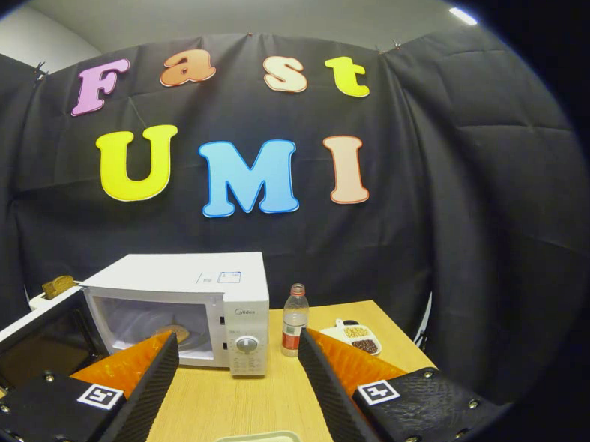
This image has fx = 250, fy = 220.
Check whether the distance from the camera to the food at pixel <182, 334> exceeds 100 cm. No.
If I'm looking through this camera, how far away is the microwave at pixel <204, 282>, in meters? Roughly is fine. The microwave at pixel <204, 282> sits about 0.42 m away.
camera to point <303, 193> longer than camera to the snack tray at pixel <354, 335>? Yes.
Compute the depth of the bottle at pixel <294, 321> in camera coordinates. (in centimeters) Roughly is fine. The bottle at pixel <294, 321> sits about 49 cm away.
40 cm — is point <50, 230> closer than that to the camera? No.
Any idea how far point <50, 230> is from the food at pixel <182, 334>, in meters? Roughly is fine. 0.72 m or so.
